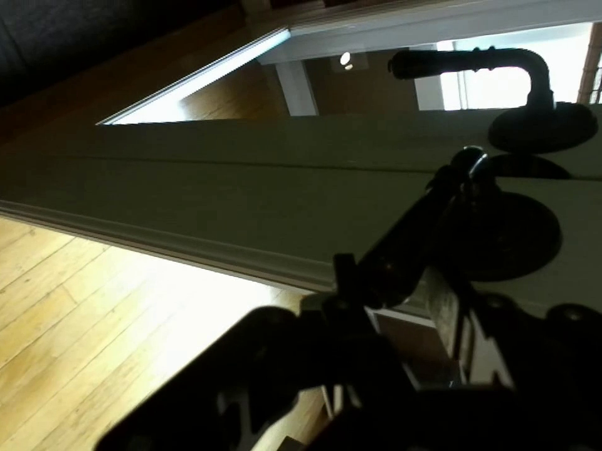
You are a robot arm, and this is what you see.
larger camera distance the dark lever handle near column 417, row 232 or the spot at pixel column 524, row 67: the spot at pixel column 524, row 67
